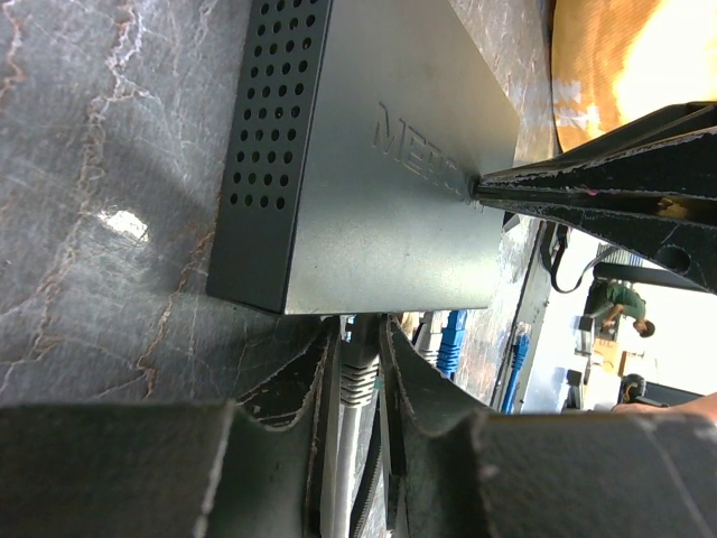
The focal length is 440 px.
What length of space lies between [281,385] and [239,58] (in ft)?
0.251

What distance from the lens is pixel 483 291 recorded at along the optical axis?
21.2cm

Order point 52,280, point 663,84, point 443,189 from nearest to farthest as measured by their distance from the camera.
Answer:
point 52,280, point 443,189, point 663,84

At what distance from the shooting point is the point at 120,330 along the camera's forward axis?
3.55 inches

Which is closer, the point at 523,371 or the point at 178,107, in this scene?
the point at 178,107

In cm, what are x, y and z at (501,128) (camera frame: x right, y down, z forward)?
(6.2, -6.4, 19.7)

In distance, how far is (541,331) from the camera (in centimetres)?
50.5

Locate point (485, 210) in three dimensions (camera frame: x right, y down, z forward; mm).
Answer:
(54, -27, 195)

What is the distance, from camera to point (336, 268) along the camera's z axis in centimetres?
10.6

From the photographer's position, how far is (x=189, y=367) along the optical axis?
106mm

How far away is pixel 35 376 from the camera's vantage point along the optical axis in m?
0.078

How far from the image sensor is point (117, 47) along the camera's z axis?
8.1 centimetres

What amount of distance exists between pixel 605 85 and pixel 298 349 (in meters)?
0.325

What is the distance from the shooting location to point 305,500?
6.0 cm

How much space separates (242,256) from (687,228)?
0.119m

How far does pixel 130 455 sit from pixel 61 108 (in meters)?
0.070

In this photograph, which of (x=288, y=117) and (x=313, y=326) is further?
(x=313, y=326)

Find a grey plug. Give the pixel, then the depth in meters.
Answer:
(359,376), 0.141 meters
